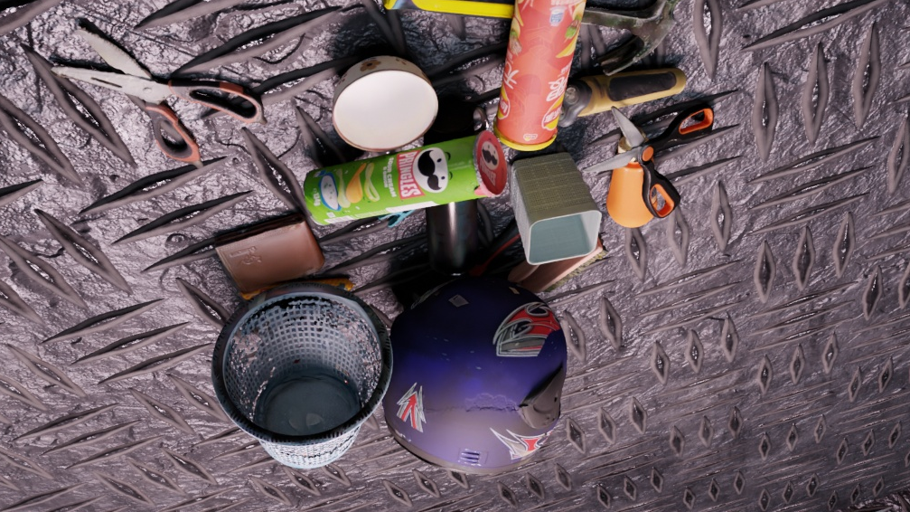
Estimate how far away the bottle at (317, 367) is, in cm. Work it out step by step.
Edge pixels: (278, 376), (347, 376)
Actual size across the view ≈ 10.5 cm
Size in pixels = 347 − 278 = 69 px
Focal length ≈ 830 px
Distance = focal length × actual size ÷ size in pixels = 830 × 10.5 ÷ 69 = 126.3 cm
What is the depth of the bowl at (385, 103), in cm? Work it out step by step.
Edge pixels: (332, 103), (438, 103)
Actual size across the view ≈ 11.4 cm
Size in pixels = 438 − 332 = 106 px
Distance = focal length × actual size ÷ size in pixels = 830 × 11.4 ÷ 106 = 89.3 cm
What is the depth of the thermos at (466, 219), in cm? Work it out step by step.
Edge pixels: (453, 95), (460, 273)
Actual size across the view ≈ 22.0 cm
Size in pixels = √((460 − 453)² + (273 − 95)²) = 178 px
Distance = focal length × actual size ÷ size in pixels = 830 × 22.0 ÷ 178 = 102.6 cm
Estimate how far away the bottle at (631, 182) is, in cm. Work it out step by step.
Edge pixels: (622, 137), (640, 227)
Actual size across the view ≈ 12.1 cm
Size in pixels = √((640 − 622)² + (227 − 137)²) = 92 px
Distance = focal length × actual size ÷ size in pixels = 830 × 12.1 ÷ 92 = 109.2 cm
